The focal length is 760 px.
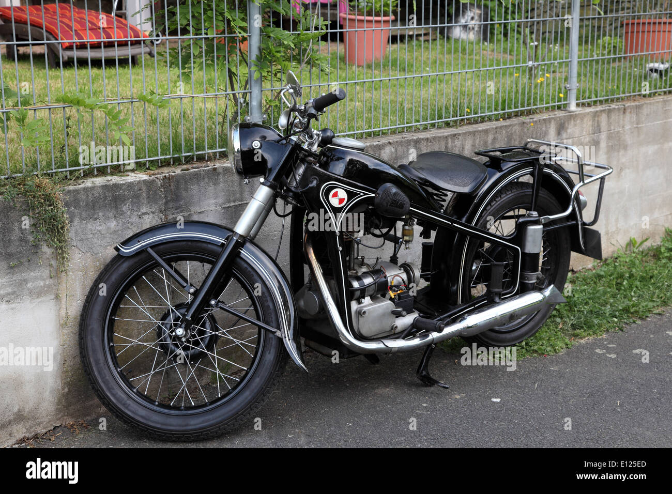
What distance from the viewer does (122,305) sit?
12.6 ft

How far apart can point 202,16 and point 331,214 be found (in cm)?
135

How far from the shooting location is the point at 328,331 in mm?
3818

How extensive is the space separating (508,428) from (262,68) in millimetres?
2329

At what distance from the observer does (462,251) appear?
4.21 metres

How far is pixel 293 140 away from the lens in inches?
140

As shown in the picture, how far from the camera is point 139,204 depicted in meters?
3.85

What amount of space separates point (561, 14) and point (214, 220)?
140 inches

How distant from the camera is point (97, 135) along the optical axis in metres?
4.10

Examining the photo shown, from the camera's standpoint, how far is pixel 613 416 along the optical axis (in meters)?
3.92

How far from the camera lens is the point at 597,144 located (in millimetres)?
6098

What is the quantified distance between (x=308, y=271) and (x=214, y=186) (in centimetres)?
69

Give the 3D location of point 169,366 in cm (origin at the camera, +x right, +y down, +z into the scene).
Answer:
(-84, 60, 383)

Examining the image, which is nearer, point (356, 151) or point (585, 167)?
point (356, 151)

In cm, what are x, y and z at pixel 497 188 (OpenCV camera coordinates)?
(90, -33, 425)

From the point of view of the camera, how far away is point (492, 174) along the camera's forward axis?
4320 mm

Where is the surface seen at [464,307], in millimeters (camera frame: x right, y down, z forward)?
(706, 329, 4164)

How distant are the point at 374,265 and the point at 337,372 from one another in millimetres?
780

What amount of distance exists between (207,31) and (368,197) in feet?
4.48

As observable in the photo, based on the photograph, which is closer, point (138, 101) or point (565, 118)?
point (138, 101)
